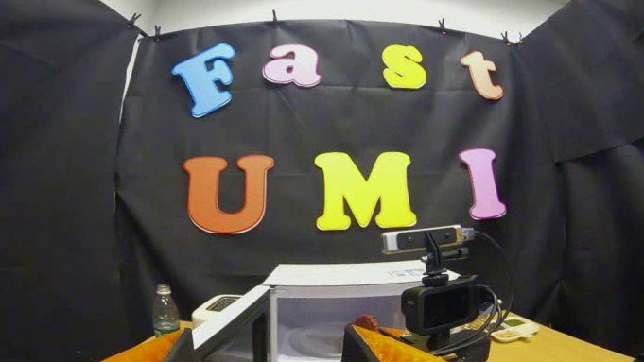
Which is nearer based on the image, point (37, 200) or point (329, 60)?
point (37, 200)

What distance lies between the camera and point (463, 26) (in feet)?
4.17

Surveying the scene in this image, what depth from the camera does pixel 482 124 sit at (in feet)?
3.48

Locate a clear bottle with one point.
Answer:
(165, 311)

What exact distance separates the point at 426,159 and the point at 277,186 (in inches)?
21.09

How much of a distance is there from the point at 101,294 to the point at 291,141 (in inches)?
35.01

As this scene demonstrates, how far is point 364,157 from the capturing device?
103.7 centimetres

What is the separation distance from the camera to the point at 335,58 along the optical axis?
1128 mm

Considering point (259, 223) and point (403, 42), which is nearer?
point (259, 223)

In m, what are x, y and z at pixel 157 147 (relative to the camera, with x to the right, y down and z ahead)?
(-0.578, -0.143, 0.955)

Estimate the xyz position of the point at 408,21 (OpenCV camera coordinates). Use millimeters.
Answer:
(466, -912, 1294)

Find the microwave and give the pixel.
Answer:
(336, 299)

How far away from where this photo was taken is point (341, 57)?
3.712 ft

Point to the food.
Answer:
[369, 321]

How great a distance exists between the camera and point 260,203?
0.97 m

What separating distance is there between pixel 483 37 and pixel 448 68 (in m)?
0.39

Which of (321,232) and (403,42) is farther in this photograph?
(403,42)

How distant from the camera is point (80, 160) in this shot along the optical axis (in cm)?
73.7

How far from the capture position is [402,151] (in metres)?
1.05

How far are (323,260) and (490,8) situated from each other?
76.58 inches
